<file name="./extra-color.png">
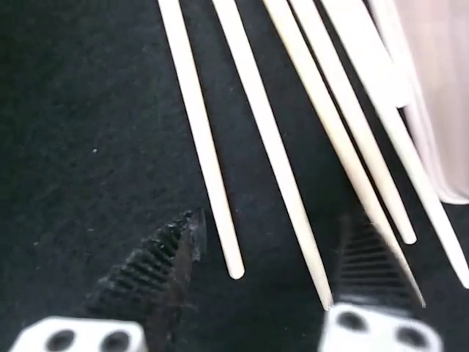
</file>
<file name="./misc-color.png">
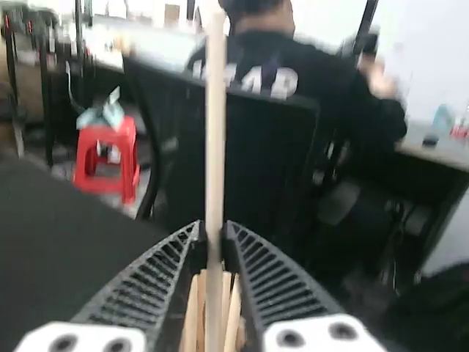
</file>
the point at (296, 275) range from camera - 100 mm
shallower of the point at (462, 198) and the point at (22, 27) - The point at (462, 198)
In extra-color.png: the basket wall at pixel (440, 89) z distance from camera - 111 mm
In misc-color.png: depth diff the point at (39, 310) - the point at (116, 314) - 243 mm
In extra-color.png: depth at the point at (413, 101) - 115 mm
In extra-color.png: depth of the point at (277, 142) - 115 mm
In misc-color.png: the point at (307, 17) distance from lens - 1794 mm
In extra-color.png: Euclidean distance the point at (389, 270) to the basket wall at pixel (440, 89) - 66 mm
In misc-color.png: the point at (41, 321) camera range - 317 mm
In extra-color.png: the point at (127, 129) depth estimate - 108 mm
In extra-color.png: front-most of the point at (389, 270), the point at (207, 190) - The point at (389, 270)
